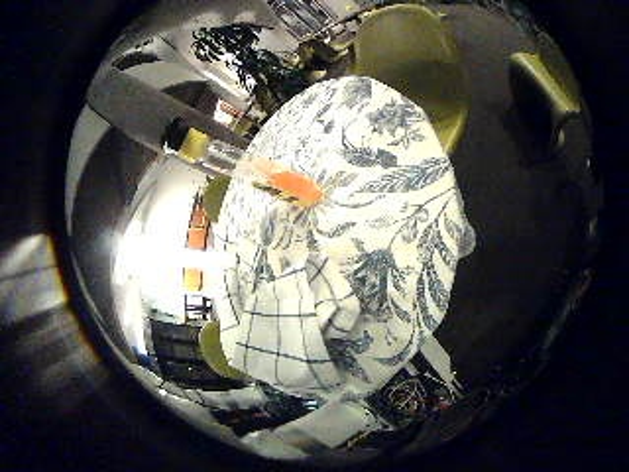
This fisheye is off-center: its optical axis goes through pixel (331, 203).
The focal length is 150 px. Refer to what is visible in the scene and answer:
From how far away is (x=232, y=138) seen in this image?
4.860 feet

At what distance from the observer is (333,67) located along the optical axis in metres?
2.379

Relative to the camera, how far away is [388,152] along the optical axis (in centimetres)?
18.4

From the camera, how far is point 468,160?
0.424 m

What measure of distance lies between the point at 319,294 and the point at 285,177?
15.1 cm

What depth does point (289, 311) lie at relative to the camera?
155 millimetres

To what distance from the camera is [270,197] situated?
34.2 cm

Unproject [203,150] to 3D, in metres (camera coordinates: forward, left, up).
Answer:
(0.127, 0.148, 0.053)

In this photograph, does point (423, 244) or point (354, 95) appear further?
point (354, 95)

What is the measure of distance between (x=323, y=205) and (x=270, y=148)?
34.9 cm

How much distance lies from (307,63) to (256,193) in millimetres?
3366

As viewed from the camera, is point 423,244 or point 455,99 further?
point 455,99

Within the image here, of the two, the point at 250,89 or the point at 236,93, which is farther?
the point at 236,93

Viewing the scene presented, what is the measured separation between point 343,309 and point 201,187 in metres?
5.050

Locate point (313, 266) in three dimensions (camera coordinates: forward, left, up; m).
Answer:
(0.192, 0.029, -0.096)

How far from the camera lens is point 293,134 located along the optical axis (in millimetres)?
375

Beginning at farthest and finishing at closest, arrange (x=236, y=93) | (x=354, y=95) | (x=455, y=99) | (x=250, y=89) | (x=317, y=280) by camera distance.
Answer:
(x=236, y=93)
(x=250, y=89)
(x=455, y=99)
(x=354, y=95)
(x=317, y=280)

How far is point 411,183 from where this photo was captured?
0.504ft

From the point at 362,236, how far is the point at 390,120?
17.0 centimetres

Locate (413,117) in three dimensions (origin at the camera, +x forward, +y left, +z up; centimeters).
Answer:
(17.5, -10.9, 11.1)

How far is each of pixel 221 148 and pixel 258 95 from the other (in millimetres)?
2198

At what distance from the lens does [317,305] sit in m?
0.138

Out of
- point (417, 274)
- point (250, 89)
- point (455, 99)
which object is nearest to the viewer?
point (417, 274)
